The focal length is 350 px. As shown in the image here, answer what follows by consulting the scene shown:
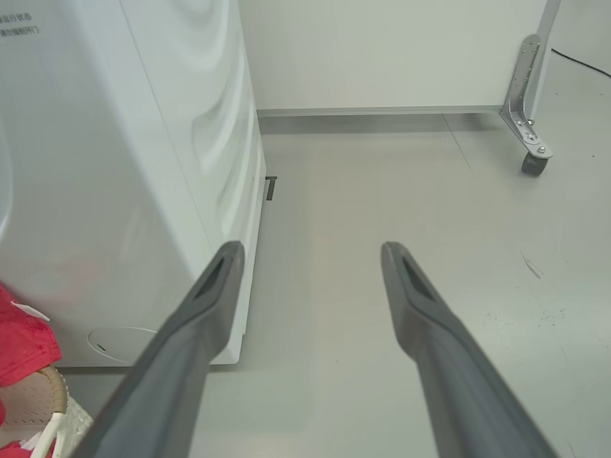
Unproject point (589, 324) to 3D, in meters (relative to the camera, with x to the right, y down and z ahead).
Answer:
(0.420, 0.141, 0.515)

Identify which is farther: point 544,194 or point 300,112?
point 300,112

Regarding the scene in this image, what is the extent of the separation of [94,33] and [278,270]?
0.473 meters

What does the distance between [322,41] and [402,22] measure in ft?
0.553

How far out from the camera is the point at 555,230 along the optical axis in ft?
2.134

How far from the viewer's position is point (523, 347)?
1.631 ft

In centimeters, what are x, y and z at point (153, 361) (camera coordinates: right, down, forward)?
(-2.9, 2.5, 6.5)

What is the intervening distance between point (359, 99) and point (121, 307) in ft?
2.282

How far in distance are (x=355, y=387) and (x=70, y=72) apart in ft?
1.487

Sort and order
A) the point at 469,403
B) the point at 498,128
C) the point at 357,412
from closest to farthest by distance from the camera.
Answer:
the point at 469,403 < the point at 357,412 < the point at 498,128

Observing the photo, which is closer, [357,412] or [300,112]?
[357,412]

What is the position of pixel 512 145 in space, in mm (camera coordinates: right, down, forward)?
(508, -205, 856)

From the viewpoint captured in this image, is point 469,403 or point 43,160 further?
point 43,160

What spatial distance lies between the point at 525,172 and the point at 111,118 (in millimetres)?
834

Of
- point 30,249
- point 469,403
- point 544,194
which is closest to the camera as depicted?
point 469,403

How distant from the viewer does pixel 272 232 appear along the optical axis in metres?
0.679

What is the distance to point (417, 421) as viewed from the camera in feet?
1.421

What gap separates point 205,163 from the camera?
352mm

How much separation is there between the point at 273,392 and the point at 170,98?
0.379m

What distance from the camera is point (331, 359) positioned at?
1.621 ft

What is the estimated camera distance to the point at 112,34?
0.192 m

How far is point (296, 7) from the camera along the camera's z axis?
69.3 cm

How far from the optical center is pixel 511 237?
2.115 feet
